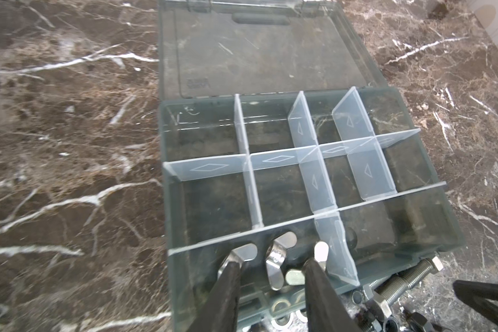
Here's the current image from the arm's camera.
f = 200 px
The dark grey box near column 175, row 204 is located thirteen centimetres from the end effector's fingertips.
